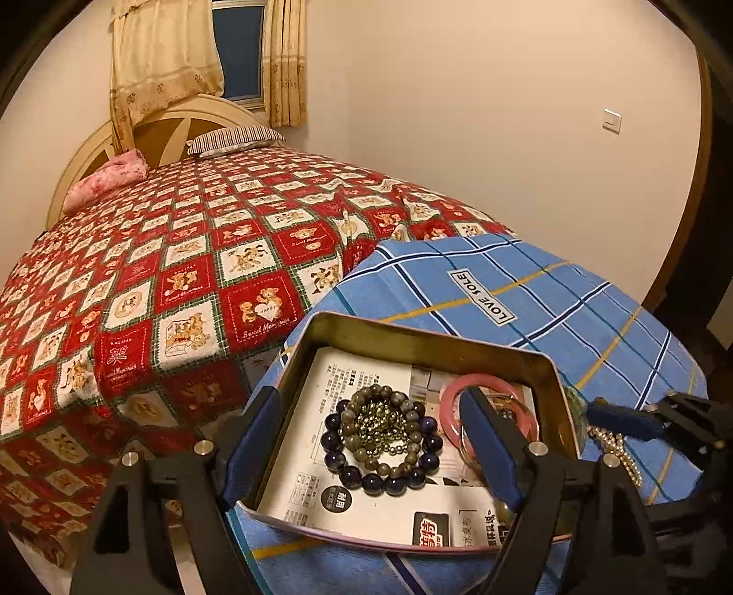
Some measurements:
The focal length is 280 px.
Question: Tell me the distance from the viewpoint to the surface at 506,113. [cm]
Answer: 102.6 cm

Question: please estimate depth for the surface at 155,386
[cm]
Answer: 24.3 cm

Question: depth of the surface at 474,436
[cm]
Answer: 9.4 cm

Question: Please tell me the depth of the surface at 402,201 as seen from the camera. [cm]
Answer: 54.6 cm

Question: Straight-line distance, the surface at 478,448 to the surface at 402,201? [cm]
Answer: 53.8 cm

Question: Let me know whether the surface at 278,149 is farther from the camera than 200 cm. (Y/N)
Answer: N

